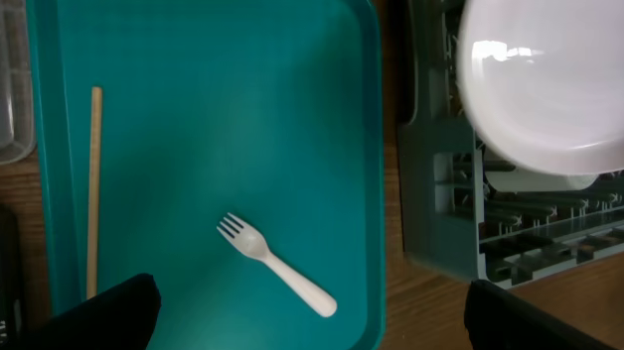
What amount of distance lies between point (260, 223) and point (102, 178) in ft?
0.467

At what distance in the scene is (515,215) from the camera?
0.317 metres

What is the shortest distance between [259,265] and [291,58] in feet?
0.688

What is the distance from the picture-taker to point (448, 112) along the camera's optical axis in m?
0.309

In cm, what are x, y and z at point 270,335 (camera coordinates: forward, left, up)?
(32.9, 4.2, -16.6)

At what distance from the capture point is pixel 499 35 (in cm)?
18.3

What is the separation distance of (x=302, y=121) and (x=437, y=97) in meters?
0.136

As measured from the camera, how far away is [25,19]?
241 mm

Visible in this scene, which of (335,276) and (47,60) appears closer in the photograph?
(47,60)

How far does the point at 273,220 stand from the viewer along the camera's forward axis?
0.324 metres

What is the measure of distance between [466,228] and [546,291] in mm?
315

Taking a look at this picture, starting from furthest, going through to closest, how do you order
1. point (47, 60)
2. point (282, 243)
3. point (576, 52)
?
point (282, 243) → point (47, 60) → point (576, 52)

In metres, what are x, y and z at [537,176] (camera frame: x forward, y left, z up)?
(0.325, -0.229, -0.002)

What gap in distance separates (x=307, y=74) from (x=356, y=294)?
24.7cm

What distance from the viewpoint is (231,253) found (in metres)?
0.311

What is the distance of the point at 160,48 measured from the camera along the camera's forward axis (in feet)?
0.923

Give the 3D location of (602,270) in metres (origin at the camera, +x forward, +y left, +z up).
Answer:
(0.535, -0.490, -0.161)

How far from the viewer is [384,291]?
1.178 ft

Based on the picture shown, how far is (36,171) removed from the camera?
10.12 inches

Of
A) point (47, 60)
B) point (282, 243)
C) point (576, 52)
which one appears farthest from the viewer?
point (282, 243)

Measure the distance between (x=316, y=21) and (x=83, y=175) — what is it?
0.846ft

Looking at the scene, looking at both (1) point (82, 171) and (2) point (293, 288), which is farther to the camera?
(2) point (293, 288)

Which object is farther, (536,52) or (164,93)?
(164,93)
